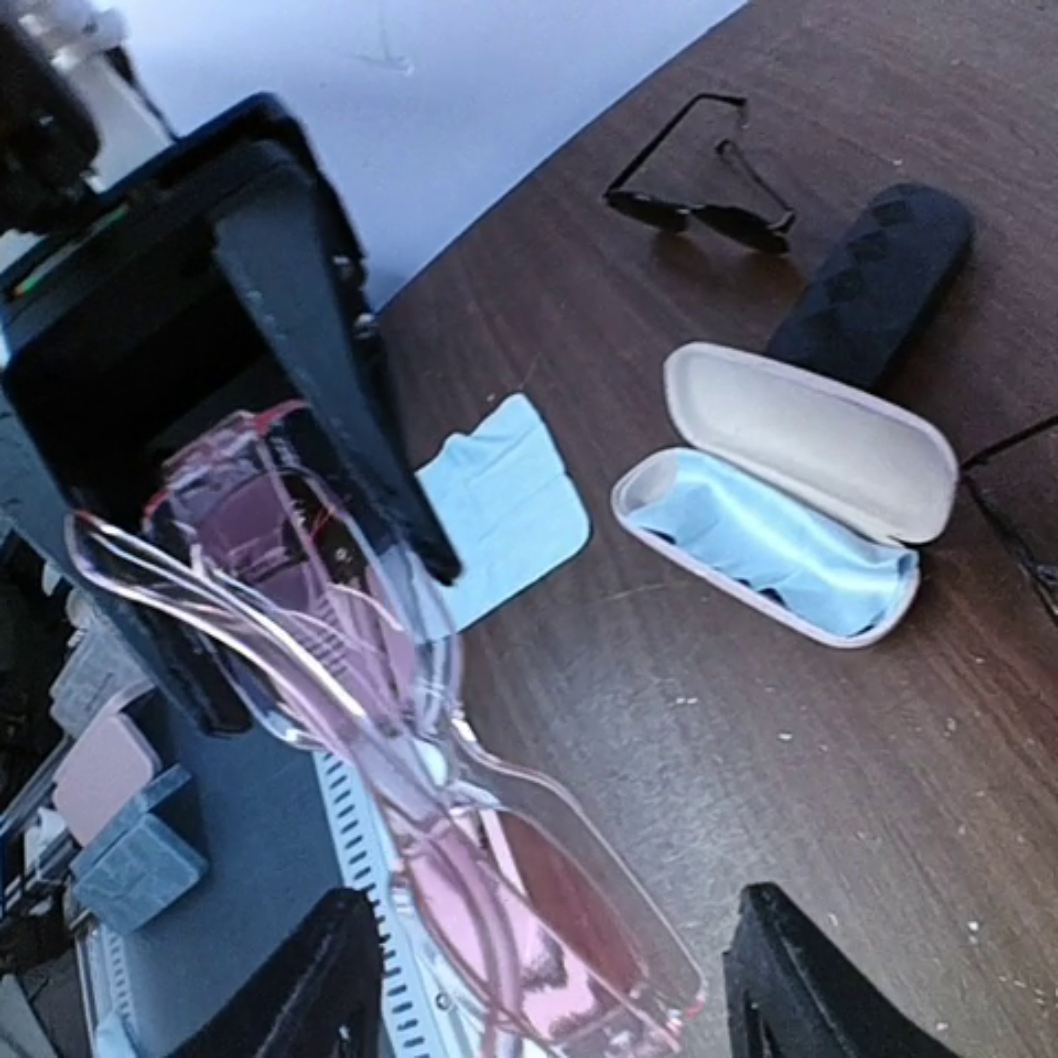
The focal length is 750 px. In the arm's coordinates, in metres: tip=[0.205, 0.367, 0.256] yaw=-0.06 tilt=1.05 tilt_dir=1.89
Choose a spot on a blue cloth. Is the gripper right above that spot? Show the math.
Blue cloth: pixel (834, 578)
Going straight down, the gripper lands at: (869, 892)
Offset right in the image ≈ 0.010 m, ignoring height (the point only appears left of the landing spot because of the viewpoint)
Offset up in the image ≈ 0.135 m
Image right, in the arm's axes = (cos(yaw), sin(yaw)) = (cos(-0.06), sin(-0.06)) = (0.998, -0.060)
Image up, in the arm's axes = (-sin(yaw), cos(yaw)) = (0.060, 0.998)
Move = offset right × image right + offset up × image up = 0.010 × (0.998, -0.060) + 0.135 × (0.060, 0.998) = (0.018, 0.134) m
Goal = tip + move = (0.205, 0.367) + (0.018, 0.134) = (0.223, 0.501) m
Length of the move = √(0.018² + 0.134²) = 0.135 m
Lined up (within 0.02 m)? 0.135 ≥ 0.02, so no
